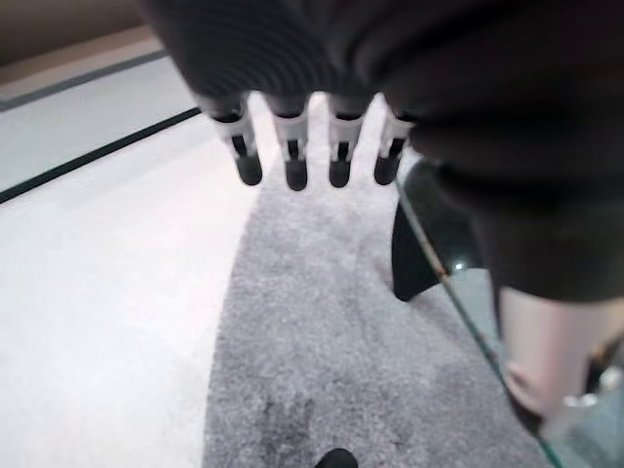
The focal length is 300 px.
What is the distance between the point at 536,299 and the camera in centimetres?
7.0

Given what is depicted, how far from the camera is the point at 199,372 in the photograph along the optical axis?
0.604 meters

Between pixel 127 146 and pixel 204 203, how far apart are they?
1.351ft

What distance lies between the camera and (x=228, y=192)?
0.894m

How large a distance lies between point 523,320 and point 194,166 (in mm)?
1035

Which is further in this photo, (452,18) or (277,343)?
(277,343)

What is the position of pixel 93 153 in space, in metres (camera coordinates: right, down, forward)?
(-0.727, -0.325, 0.968)

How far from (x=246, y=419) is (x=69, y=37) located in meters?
1.359

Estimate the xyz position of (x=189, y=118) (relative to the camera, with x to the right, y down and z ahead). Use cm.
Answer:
(-48.2, -50.5, 111.9)

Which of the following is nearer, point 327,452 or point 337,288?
point 327,452

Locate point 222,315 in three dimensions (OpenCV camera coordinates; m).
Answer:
(-0.216, 0.136, 0.674)

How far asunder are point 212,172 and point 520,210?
1.002 m

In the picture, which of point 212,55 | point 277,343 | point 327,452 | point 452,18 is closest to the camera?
point 452,18

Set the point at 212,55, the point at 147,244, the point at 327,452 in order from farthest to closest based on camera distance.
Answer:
the point at 147,244, the point at 327,452, the point at 212,55

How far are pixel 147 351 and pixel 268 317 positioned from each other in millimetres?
253

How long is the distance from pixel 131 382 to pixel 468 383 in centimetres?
66.1

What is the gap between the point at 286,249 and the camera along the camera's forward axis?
0.780 metres

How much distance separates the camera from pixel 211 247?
2.560ft

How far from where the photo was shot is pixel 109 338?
638 mm

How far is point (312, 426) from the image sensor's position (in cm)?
55.5

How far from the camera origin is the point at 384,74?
0.062m

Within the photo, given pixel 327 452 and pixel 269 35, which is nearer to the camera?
pixel 269 35

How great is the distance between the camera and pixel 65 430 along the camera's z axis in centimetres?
54.0
